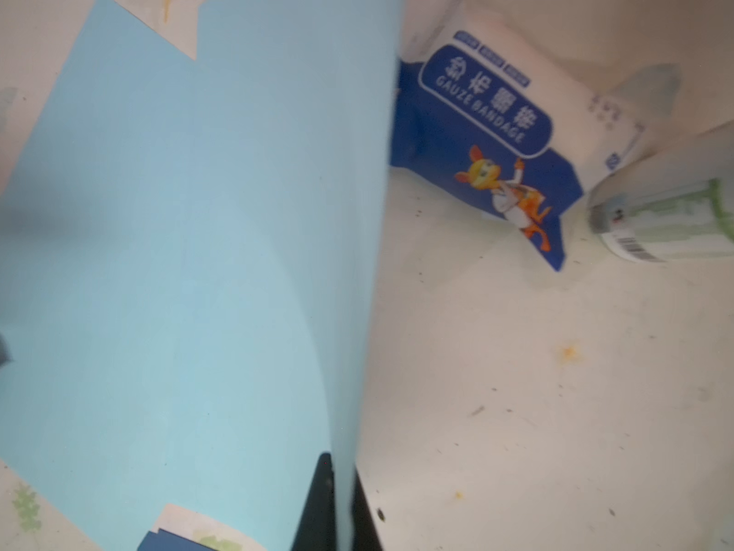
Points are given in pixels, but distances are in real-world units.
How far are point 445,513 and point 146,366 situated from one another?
22.1 cm

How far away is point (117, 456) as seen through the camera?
203 mm

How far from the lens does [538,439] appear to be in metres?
0.20

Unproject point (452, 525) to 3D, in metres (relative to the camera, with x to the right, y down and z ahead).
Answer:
(0.053, 0.149, 0.198)

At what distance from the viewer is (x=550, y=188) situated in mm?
160

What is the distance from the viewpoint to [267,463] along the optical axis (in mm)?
200

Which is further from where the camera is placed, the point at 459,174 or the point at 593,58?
the point at 593,58

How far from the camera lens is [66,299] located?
200mm

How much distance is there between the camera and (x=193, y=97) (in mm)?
193

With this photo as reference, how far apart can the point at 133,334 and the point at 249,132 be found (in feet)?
0.50

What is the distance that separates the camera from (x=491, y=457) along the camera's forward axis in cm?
19.6

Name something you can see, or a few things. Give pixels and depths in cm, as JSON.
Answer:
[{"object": "blue-and-white gauze bandage packet", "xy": [487, 143], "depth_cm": 15.5}]

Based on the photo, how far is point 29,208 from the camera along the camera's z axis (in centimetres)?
19.9

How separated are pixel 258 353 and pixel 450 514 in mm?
156

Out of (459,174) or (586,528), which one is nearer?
(459,174)

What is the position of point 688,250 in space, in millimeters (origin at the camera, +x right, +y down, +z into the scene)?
(129, -9, 141)

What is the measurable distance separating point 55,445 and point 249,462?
0.510 ft
